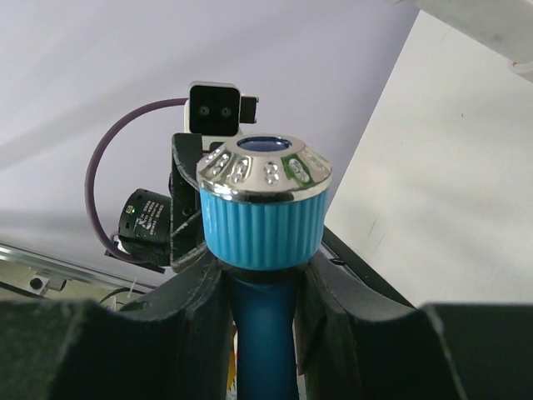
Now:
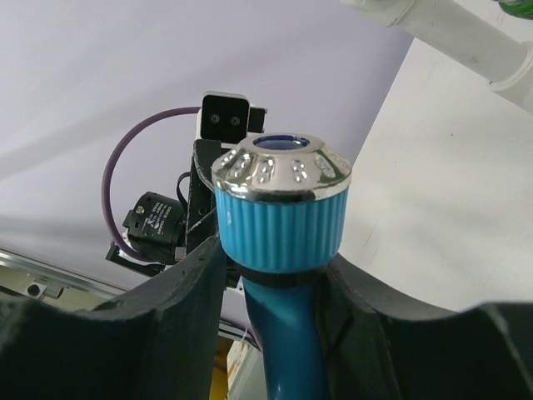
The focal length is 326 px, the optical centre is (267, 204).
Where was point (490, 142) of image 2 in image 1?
[503, 123]
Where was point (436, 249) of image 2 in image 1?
[445, 238]
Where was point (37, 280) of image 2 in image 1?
[39, 273]
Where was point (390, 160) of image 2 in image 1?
[395, 143]
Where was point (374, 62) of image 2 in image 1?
[377, 37]
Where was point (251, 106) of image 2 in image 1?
[241, 95]
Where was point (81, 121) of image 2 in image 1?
[73, 110]
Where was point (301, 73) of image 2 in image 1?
[300, 52]
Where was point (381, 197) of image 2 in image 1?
[386, 181]
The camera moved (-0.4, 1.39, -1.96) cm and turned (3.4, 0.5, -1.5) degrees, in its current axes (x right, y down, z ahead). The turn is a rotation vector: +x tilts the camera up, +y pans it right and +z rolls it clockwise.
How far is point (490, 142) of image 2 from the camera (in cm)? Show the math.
Same point in image 1: (503, 123)
Lens distortion: small
With the camera's turn undone = (503, 123) rotated by (-3.4, -0.5, 1.5) degrees = (498, 150)
Shift in x = 498 − 490 = 8 px, too small to triangulate
Depth by eye ≈ 42.3 cm
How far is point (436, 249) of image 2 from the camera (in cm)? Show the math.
Same point in image 1: (445, 238)
Lens distortion: small
With the camera's turn undone = (445, 238) rotated by (-3.4, -0.5, 1.5) degrees = (442, 262)
Shift in y = 262 − 249 = 13 px
Pixels from centre = 262 − 204 = 58 px
Depth = (focal length × move down − pixels from centre × move ahead) / shift = (326 × 1.39 − 58 × (-1.96)) / 13 = (453.14 − (-113.68)) / 13 = 566.82 / 13 = 43.6 cm
